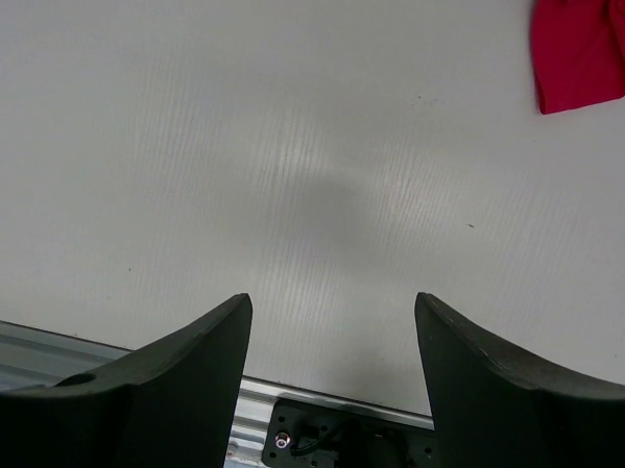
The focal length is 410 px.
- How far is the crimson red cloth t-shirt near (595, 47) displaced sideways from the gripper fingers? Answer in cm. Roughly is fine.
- Estimate: 19 cm to the right.
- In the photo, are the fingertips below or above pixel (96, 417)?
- The fingertips appear above pixel (96, 417) in the photo.
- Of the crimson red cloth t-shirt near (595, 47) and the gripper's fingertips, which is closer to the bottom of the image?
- The gripper's fingertips are closer to the bottom edge than the crimson red cloth t-shirt near (595, 47).
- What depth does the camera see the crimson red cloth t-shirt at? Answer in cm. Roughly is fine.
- Roughly 30 cm.
